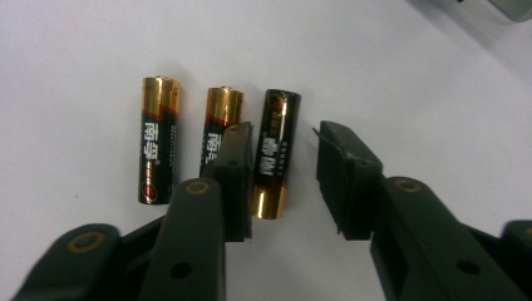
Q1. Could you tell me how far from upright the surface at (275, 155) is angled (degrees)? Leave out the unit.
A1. 86

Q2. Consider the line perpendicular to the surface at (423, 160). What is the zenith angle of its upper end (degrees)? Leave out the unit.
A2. 0

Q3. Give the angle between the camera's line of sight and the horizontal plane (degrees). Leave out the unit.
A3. 85

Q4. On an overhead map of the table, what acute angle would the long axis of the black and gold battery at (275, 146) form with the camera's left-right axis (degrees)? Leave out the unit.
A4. 82

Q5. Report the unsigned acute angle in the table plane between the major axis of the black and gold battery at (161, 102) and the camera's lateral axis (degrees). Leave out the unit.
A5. 87

